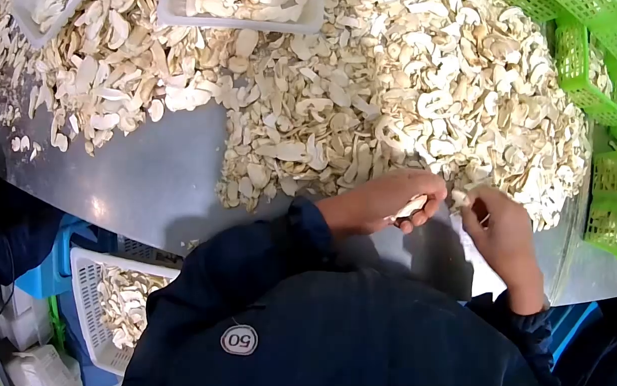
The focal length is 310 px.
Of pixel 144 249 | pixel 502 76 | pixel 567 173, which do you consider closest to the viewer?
pixel 502 76

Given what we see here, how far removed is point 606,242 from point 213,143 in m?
0.698

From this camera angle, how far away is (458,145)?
389mm

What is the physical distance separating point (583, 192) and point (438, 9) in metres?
0.454

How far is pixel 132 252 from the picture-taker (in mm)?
943

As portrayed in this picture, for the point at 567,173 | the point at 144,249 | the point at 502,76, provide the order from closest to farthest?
the point at 502,76
the point at 567,173
the point at 144,249

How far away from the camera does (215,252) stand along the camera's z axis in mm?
324

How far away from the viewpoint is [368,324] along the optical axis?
224mm

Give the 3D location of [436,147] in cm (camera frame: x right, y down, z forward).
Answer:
(17.4, -6.1, 39.0)

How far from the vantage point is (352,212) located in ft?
1.073

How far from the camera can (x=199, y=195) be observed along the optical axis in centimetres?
38.9

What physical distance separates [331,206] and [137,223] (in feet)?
0.934

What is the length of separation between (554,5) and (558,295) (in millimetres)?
553

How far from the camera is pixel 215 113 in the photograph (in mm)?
378

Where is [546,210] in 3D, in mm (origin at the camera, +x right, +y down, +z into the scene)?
(409, 40, 417)

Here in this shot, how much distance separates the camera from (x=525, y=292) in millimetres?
274

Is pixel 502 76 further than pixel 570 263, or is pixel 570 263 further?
pixel 570 263

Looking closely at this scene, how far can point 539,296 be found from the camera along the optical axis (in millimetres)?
273

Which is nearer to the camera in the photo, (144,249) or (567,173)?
(567,173)

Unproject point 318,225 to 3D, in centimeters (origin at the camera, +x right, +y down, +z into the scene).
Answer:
(1.0, 3.5, 32.4)

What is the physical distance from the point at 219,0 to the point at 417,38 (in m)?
0.269

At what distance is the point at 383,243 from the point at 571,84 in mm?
421
